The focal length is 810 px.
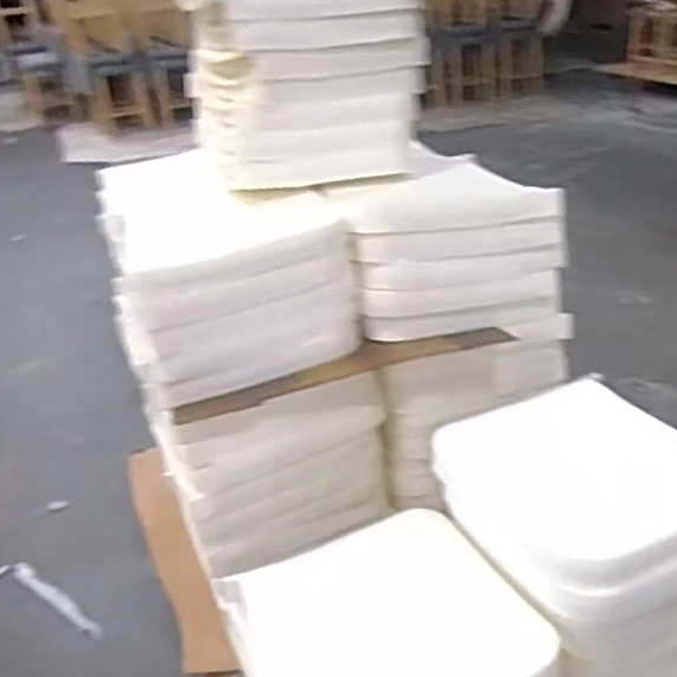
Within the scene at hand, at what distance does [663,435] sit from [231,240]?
0.867 m

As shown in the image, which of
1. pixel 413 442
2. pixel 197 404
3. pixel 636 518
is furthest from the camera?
pixel 413 442

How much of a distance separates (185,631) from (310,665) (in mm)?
709

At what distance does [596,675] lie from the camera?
4.086ft

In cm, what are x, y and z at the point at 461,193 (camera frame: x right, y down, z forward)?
(24.4, -28.6, 160.6)

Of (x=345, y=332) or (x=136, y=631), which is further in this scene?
(x=136, y=631)

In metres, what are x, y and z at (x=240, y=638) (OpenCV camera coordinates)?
(-0.164, 0.503, 1.363)

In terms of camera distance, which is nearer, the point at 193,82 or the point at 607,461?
the point at 607,461

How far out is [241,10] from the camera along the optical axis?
5.197 feet

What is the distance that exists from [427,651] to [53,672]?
3.460 ft

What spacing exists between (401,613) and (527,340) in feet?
2.133

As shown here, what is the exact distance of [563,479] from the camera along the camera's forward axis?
132.7cm

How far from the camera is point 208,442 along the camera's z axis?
1560mm

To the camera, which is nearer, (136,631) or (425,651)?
(425,651)

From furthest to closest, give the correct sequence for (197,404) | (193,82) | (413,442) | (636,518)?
1. (193,82)
2. (413,442)
3. (197,404)
4. (636,518)

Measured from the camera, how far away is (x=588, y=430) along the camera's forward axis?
139.0 cm

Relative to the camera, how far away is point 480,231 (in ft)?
5.319

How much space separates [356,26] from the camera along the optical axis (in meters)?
1.674

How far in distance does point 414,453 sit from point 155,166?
97.9 cm

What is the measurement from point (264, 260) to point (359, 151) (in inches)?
16.91

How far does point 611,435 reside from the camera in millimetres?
1371

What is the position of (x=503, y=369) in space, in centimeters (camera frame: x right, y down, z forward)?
(34.9, 6.5, 170.1)

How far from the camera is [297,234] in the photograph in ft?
5.101
